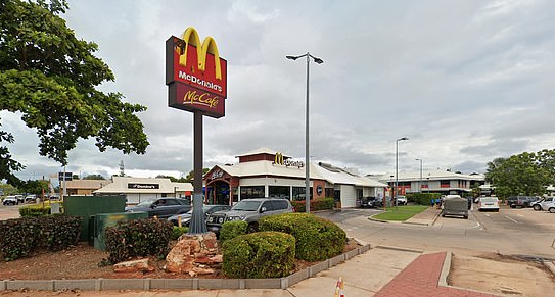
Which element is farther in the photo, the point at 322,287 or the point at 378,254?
the point at 378,254

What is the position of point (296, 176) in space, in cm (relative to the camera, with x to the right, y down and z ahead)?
(203, 287, 3441)

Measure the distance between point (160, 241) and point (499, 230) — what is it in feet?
64.7

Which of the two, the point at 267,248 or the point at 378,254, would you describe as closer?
the point at 267,248

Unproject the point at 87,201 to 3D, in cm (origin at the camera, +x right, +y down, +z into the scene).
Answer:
(-664, 185, 1154)

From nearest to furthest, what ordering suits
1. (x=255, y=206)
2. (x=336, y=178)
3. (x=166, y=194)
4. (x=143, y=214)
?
(x=143, y=214), (x=255, y=206), (x=336, y=178), (x=166, y=194)

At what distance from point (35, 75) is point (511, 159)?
63.7 metres

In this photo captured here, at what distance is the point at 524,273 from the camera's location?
9.16 m

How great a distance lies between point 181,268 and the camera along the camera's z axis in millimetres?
7813

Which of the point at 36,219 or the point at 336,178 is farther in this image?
the point at 336,178

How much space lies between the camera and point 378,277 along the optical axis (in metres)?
8.42

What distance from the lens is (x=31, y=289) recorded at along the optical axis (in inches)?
282

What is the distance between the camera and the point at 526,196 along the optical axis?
48.8 metres

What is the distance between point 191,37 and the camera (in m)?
8.80

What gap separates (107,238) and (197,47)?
5.45 metres

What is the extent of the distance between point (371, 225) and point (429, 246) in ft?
27.8

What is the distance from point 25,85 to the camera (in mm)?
8791

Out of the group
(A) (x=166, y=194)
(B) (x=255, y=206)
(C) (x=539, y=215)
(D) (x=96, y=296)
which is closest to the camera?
(D) (x=96, y=296)

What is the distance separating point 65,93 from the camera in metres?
8.89

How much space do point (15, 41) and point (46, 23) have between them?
3.29ft

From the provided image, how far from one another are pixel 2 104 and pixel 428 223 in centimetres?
2377

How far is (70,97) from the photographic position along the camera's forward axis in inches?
359

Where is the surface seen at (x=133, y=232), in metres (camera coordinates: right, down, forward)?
(-3.64, 2.11, 8.36)
